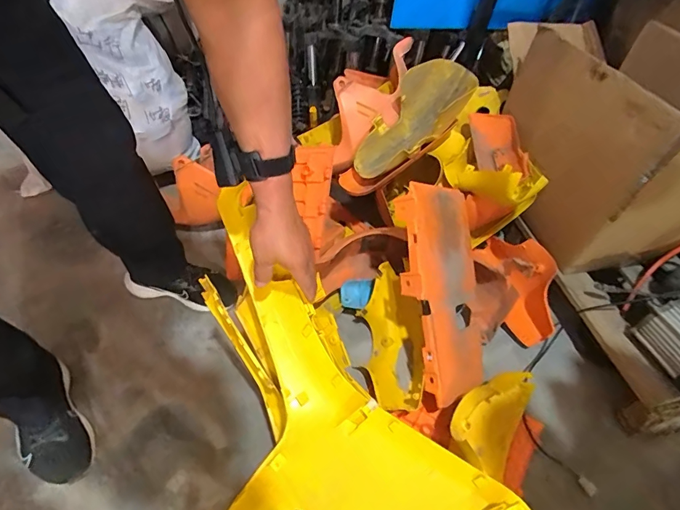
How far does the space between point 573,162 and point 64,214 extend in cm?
128.1

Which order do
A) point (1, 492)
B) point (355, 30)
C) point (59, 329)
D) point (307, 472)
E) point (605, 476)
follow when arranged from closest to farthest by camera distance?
point (307, 472) → point (1, 492) → point (605, 476) → point (59, 329) → point (355, 30)

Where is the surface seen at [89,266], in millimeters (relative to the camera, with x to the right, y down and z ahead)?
(-600, 27, 981)

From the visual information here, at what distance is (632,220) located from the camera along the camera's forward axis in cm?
84.9

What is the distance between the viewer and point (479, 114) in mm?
1133

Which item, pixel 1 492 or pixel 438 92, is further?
pixel 438 92

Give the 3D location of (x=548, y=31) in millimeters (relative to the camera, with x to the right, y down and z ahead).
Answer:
(487, -522, 957)

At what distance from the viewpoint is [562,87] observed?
93.8 centimetres

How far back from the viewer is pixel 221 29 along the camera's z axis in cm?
39.0

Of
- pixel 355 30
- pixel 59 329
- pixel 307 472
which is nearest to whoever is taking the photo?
pixel 307 472

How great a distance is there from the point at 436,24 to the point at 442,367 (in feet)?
3.169

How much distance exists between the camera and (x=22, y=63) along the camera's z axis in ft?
1.668

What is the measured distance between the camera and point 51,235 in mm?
1055

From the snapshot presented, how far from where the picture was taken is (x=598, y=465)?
0.783 metres

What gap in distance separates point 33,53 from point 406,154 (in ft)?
2.275

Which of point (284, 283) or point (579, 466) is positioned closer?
point (284, 283)

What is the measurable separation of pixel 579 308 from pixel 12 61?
108.0cm

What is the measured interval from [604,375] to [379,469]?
0.626 m

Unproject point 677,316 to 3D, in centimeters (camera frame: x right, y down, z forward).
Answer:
(63.6, 11.5, 77.1)

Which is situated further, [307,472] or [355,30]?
[355,30]

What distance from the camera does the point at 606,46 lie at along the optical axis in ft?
3.519

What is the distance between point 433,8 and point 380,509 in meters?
1.203

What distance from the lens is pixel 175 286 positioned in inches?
36.38
